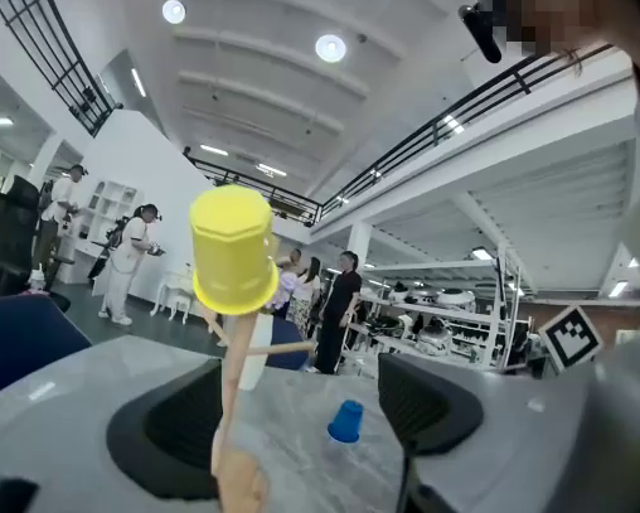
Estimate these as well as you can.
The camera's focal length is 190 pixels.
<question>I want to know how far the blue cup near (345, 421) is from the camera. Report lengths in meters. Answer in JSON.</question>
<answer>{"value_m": 0.32}</answer>
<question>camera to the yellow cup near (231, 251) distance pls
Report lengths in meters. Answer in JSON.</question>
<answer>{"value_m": 0.10}</answer>
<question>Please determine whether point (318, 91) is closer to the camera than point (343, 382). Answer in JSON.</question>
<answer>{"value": false}</answer>
